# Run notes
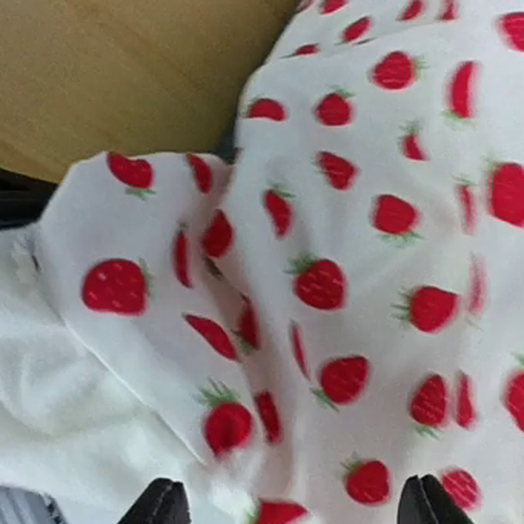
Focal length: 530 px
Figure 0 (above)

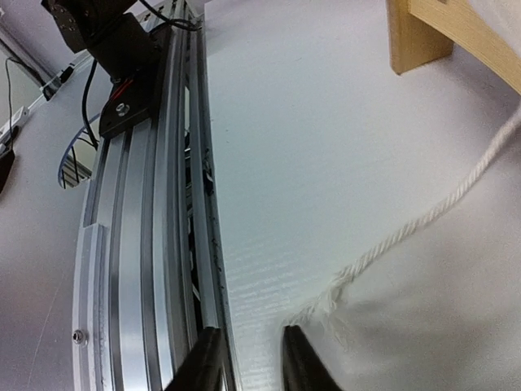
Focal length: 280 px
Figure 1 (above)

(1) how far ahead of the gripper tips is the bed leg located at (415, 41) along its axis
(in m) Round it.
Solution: Estimated 0.12 meters.
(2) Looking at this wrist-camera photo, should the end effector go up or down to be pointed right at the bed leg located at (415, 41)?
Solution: Shift up, then it points at the bed leg located at (415, 41).
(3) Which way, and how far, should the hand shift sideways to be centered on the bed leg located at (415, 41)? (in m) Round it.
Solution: Something like 0.11 meters to the right.
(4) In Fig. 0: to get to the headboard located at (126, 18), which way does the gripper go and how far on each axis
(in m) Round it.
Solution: It's 0.09 meters to the left, 0.08 meters up and 0.23 meters forward.
